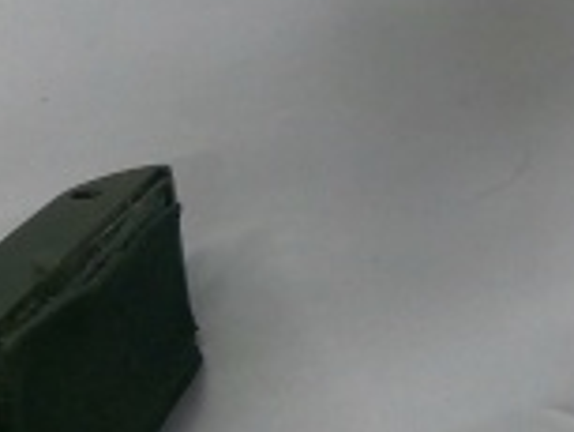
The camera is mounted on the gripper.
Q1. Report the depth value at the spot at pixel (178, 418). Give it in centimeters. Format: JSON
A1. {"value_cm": 10.2}

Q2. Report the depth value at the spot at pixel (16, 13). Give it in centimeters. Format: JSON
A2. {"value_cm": 13.3}

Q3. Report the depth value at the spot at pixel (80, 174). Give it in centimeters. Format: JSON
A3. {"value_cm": 12.0}

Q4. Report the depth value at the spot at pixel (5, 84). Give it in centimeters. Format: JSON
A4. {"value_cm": 12.8}

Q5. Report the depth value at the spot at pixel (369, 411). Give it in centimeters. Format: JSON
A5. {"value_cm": 9.8}

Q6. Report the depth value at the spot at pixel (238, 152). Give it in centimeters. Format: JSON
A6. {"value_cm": 11.7}

